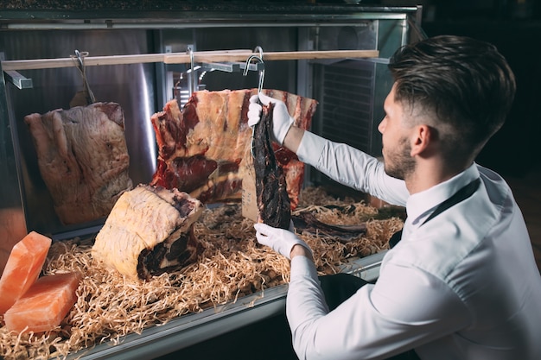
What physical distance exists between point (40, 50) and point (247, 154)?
108 centimetres

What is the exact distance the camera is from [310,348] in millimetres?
1658

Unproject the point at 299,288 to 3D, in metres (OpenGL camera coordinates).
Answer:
(0.10, -0.36, -1.83)

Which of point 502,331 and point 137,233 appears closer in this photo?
point 502,331

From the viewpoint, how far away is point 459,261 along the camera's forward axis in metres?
1.49

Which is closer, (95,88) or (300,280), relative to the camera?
(300,280)

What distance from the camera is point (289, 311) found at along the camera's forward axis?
70.9 inches

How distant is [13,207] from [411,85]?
1.48 meters

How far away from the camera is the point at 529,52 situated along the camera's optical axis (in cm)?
545

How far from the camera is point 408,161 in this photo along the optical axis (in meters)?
1.72

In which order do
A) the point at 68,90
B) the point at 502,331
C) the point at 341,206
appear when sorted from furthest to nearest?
the point at 341,206
the point at 68,90
the point at 502,331

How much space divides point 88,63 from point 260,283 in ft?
3.78

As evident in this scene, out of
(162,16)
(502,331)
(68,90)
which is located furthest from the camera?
(68,90)

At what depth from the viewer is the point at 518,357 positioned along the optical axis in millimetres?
1619

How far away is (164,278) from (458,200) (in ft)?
3.85

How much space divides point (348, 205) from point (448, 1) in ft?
12.1

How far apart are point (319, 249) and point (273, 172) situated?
1.59ft

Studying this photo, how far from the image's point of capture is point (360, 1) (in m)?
3.12

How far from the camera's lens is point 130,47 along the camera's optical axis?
2787 mm

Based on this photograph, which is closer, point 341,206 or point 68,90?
point 68,90

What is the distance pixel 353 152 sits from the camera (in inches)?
95.4

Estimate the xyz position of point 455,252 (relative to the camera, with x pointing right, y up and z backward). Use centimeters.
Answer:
(51, -20, -150)

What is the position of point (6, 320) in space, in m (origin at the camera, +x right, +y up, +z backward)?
(-0.92, -0.49, -1.90)
